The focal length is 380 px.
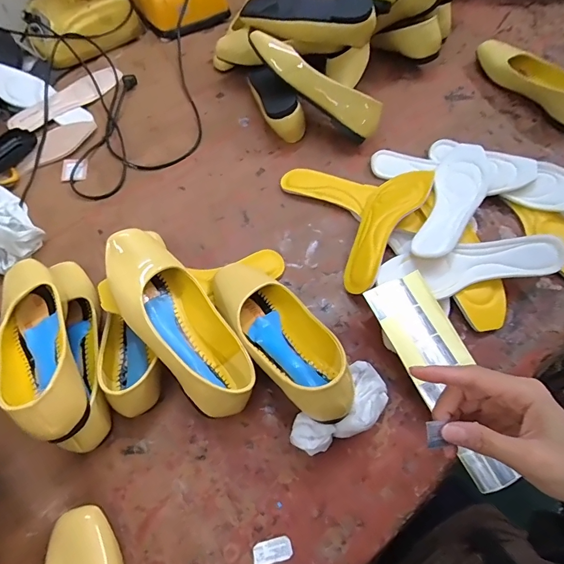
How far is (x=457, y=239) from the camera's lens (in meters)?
0.537

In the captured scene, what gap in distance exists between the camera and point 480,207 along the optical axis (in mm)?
593

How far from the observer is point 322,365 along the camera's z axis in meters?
0.443

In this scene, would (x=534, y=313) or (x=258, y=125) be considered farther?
(x=258, y=125)

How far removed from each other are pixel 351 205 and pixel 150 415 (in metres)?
0.411

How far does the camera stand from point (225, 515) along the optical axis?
16.32 inches

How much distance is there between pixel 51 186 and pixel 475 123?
0.748 meters

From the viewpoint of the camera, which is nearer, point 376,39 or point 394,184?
point 394,184

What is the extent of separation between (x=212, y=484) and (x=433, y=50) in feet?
2.621

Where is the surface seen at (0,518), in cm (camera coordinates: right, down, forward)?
(-30.4, 25.5, 41.3)

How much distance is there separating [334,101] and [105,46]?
56.0cm

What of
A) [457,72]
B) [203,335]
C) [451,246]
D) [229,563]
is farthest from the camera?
[457,72]

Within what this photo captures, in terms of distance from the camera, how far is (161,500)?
1.382ft

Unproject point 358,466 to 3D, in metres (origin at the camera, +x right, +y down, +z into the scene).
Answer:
(0.086, 0.207, 0.431)

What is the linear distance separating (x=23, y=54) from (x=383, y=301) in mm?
906

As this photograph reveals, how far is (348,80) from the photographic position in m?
0.733

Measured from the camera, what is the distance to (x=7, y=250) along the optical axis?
0.547 meters

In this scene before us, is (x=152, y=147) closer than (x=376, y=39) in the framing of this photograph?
Yes

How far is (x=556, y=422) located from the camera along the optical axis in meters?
0.266

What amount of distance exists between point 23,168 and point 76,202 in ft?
0.447

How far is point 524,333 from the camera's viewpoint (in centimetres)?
49.9

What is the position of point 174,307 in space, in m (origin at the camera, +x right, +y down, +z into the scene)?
(-0.134, 0.032, 0.480)

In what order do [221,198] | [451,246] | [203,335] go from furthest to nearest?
[221,198], [451,246], [203,335]
